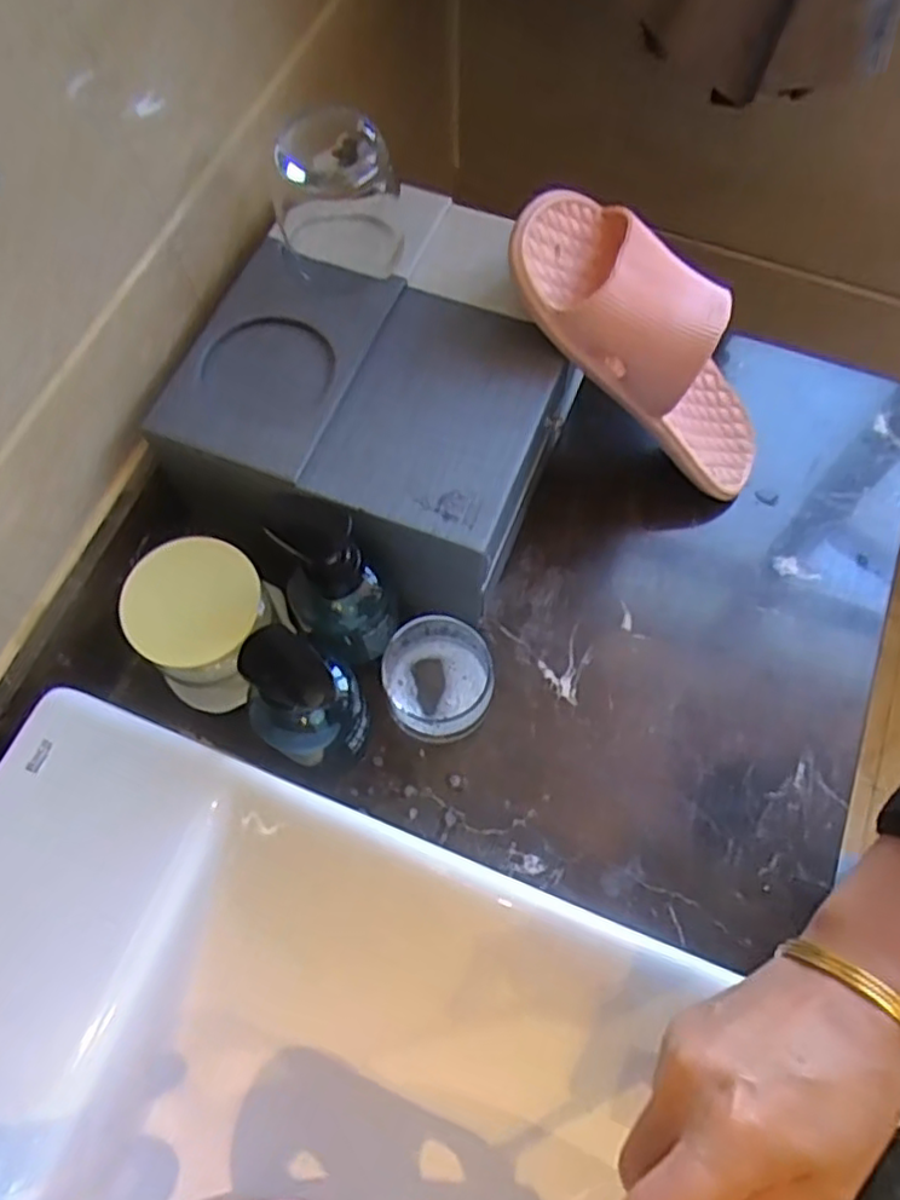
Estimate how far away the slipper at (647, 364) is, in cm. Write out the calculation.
Opposite edges: (515, 221), (754, 463)
Actual size across the line of sight ≈ 22.9 cm
Size in pixels = √((754 - 515)² + (463 - 221)²) = 340 px
Focal length ≈ 760 px
Depth = focal length · actual size / size in pixels = 760 · 22.9 / 340 = 51.2 cm
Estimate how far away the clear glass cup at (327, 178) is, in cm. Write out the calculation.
Opposite edges: (298, 116), (387, 271)
Actual size across the line of sight ≈ 11.4 cm
Size in pixels = √((387 - 298)² + (271 - 116)²) = 179 px
Depth = focal length · actual size / size in pixels = 760 · 11.4 / 179 = 48.4 cm
